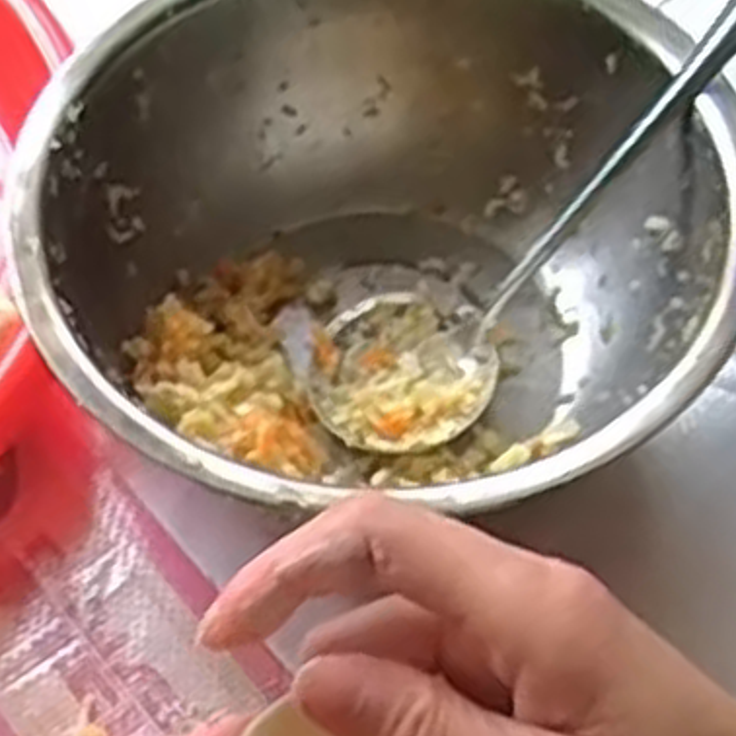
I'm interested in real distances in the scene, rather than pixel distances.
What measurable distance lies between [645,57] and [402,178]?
9.0 centimetres

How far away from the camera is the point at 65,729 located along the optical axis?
13.29 inches

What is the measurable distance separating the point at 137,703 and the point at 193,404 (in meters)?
0.081

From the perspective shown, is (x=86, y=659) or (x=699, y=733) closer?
(x=699, y=733)

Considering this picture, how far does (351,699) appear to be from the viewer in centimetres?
27.1

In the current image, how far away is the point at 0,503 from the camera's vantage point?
377 millimetres

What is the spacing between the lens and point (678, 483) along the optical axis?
1.239ft

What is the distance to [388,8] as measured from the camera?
1.357ft

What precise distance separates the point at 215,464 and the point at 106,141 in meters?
0.130

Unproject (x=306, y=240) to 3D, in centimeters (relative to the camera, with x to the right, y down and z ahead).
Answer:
(-2.0, -4.0, 43.9)

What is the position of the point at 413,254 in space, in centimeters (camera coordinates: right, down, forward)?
(1.4, -3.5, 43.6)

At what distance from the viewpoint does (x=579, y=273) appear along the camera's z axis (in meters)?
0.417

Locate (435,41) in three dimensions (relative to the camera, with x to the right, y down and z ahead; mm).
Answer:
(19, -97, 422)

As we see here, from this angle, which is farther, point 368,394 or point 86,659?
point 368,394

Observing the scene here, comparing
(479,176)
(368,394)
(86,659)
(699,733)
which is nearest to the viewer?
(699,733)

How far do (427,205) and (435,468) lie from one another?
0.323ft

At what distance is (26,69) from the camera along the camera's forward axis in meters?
0.441

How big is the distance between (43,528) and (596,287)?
17.7 cm

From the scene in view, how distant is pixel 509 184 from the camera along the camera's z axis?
0.433 meters

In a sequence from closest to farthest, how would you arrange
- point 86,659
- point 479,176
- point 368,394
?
point 86,659 < point 368,394 < point 479,176

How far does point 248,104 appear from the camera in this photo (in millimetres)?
425

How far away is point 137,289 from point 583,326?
133 millimetres

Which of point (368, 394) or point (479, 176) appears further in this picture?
point (479, 176)
